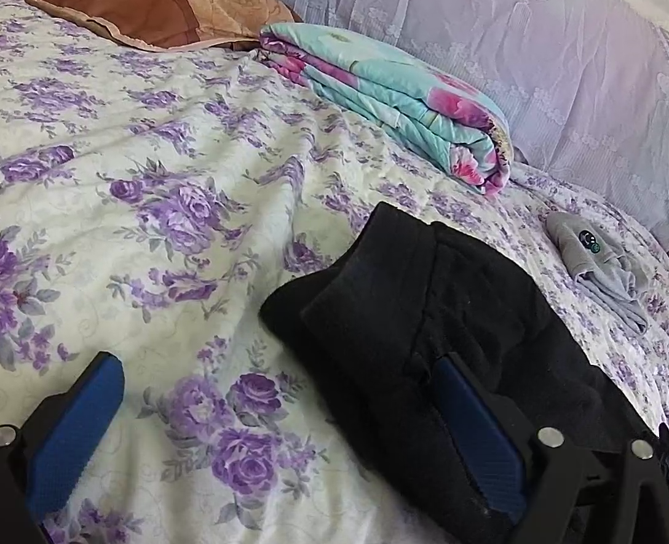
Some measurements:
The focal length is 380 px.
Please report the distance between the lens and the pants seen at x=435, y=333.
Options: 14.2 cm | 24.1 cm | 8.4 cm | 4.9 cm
14.2 cm
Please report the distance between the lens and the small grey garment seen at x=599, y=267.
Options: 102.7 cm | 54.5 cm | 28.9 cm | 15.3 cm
54.5 cm
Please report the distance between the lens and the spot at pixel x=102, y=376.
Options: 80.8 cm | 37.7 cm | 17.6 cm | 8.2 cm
8.2 cm
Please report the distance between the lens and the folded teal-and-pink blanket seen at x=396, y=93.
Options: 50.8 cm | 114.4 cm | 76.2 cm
50.8 cm
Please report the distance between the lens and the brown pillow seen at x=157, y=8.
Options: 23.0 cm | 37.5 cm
37.5 cm
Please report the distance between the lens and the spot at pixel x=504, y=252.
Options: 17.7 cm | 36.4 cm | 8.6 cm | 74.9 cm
36.4 cm
